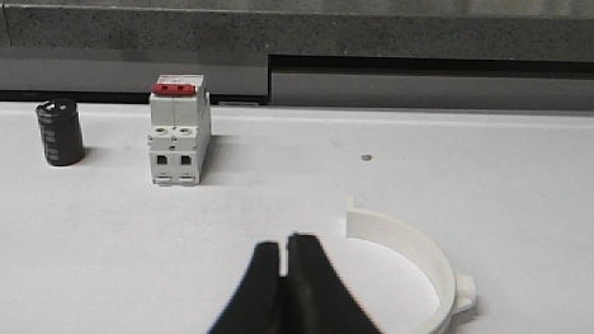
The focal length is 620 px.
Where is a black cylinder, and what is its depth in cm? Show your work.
Position in the image: (59, 118)
Opposite edges: (54, 99), (67, 164)
Size in pixels = sqrt((67 - 54)^2 + (164 - 99)^2) = 66 px
Actual size: about 5.2 cm
Distance from the camera = focal length * actual size / size in pixels = 620 * 5.2 / 66 = 48.8 cm
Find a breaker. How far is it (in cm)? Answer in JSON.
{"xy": [179, 136], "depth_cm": 45.1}
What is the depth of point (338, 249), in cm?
40.8
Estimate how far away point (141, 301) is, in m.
0.365
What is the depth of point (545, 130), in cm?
55.4
